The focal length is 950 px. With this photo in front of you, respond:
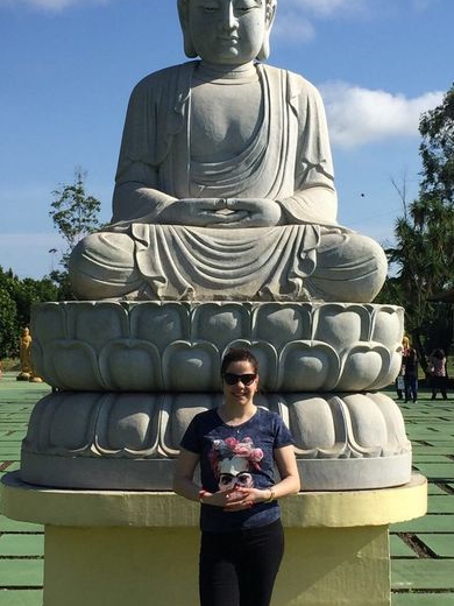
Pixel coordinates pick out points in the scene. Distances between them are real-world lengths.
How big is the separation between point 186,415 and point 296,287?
732 millimetres

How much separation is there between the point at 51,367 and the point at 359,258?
1301 mm

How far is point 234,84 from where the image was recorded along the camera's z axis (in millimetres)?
4624

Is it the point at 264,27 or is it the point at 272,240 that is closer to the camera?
the point at 272,240

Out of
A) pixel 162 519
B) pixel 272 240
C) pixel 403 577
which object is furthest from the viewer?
pixel 403 577

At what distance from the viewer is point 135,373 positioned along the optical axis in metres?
3.55

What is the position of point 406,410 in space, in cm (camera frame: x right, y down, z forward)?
(289, 173, 1531)

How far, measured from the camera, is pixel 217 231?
4030 mm

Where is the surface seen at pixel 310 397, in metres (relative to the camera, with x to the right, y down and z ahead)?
(0.31, 0.36, 3.57)

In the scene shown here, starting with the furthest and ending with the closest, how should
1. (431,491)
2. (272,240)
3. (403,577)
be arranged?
1. (431,491)
2. (403,577)
3. (272,240)

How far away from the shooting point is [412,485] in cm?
363

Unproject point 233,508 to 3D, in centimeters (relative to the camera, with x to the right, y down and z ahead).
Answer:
(2, 60, 280)

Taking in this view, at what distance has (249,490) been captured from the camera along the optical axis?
278cm

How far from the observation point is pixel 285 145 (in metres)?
4.56

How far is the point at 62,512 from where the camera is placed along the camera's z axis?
3.40 m

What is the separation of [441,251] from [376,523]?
88.2ft

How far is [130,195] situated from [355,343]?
4.67ft

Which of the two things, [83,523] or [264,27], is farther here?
[264,27]

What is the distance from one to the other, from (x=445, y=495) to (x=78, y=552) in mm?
4294

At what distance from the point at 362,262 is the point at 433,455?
611 cm

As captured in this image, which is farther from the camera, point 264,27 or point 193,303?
point 264,27

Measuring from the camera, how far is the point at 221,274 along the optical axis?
3892mm

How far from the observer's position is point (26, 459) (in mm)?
3672
